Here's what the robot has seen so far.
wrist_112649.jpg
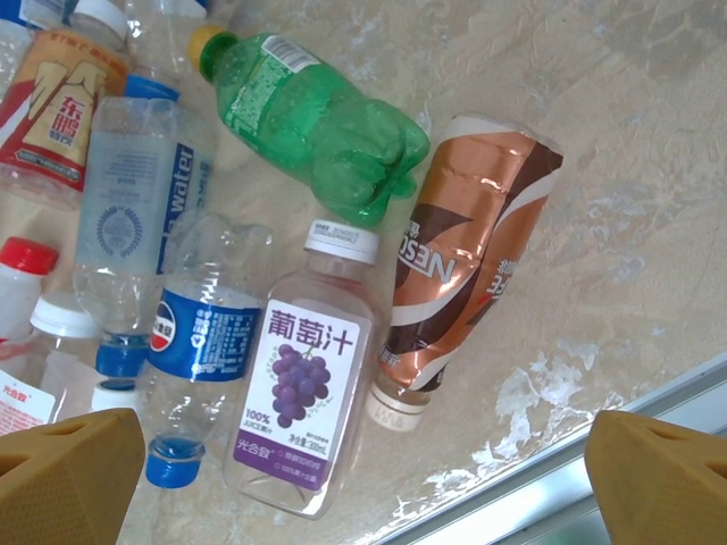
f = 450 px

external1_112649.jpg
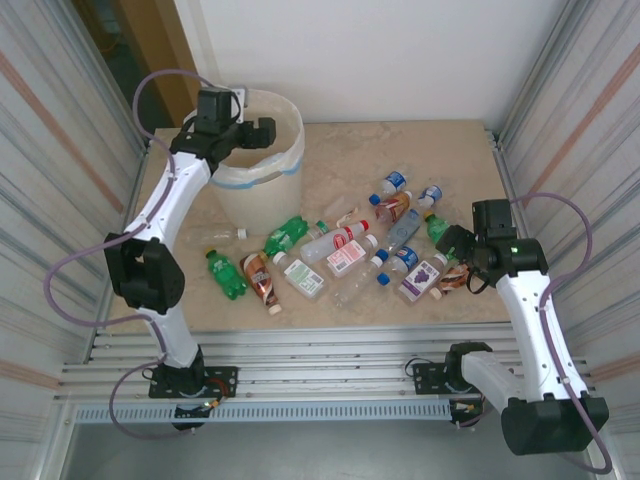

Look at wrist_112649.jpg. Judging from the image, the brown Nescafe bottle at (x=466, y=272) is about 16.3 centimeters long.
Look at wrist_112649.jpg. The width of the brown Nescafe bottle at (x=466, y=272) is 5.3 centimeters.
